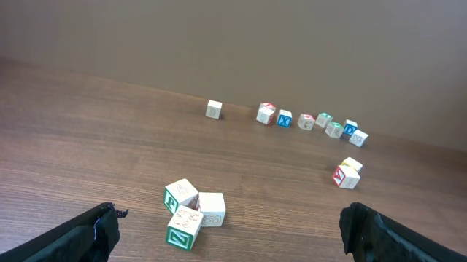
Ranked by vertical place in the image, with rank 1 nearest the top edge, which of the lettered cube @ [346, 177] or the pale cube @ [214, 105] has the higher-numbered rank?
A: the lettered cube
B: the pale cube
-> A
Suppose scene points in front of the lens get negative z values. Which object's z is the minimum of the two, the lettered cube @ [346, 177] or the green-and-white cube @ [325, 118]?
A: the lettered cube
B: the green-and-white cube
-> B
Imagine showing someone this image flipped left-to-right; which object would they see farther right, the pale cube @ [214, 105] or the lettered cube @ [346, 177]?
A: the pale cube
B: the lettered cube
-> A
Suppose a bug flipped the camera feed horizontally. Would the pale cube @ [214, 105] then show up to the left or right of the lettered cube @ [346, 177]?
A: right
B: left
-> A
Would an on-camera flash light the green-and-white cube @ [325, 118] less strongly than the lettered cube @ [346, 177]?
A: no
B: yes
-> B
